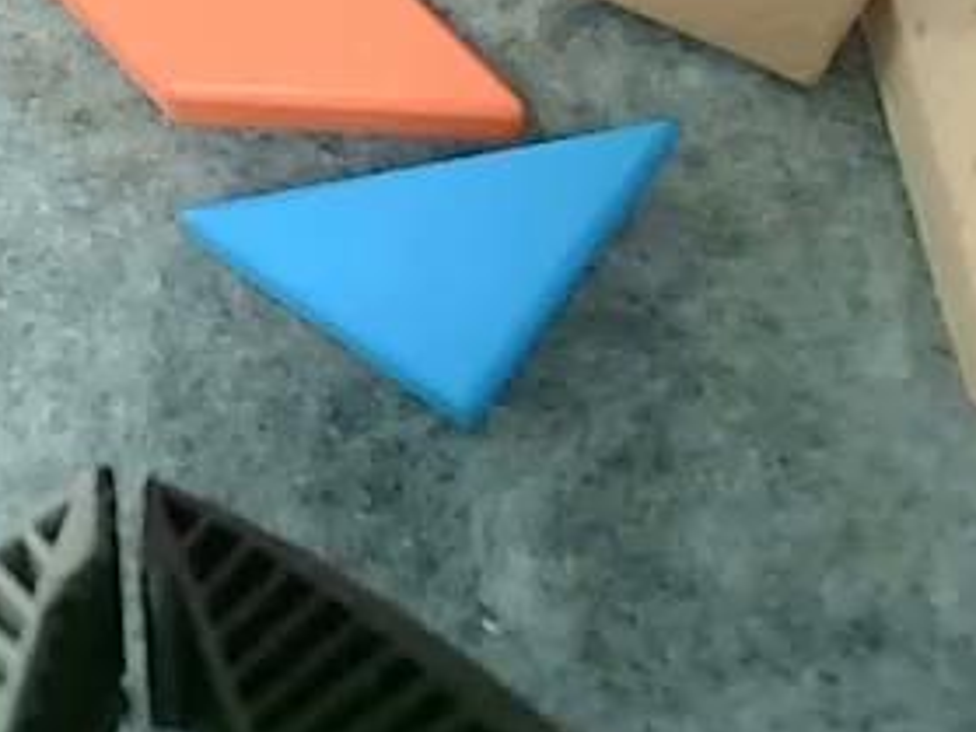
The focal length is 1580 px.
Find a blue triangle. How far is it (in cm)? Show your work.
Location: (449, 253)
Edges: (428, 161), (476, 420)
Apparent size = √((476 − 428)² + (420 − 161)²) = 263 px
Actual size ≈ 2.5 cm
Distance = focal length × actual size / apparent size = 1580 × 2.5 / 263 = 15.0 cm
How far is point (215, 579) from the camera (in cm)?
11.2
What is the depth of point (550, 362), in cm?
15.3
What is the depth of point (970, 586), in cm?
14.5
